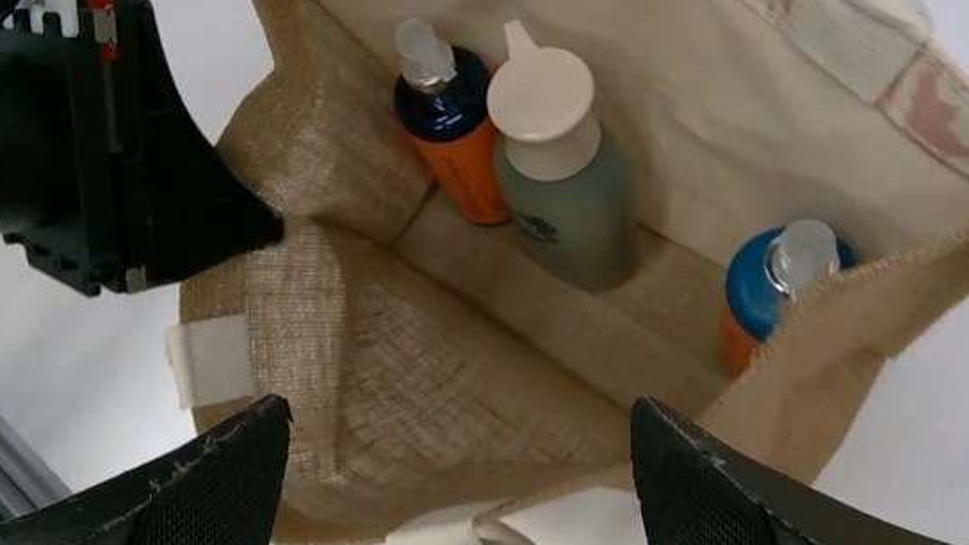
How far must the arm move sideways so the gripper is aligned with the dark green bottle @ (572, 193)?
[A] right by 5.4 centimetres
[B] left by 5.4 centimetres
[A] right by 5.4 centimetres
Where does the bag @ (385, 362) sit laterally compared with the fingertips?
[A] right by 5.0 centimetres
[B] left by 5.0 centimetres
[B] left by 5.0 centimetres
How far ahead, along the approach direction, is the dark green bottle @ (572, 193) from the gripper fingers?
[A] 44.7 centimetres
[B] 68.4 centimetres
[C] 29.2 centimetres
[D] 19.1 centimetres
[D] 19.1 centimetres
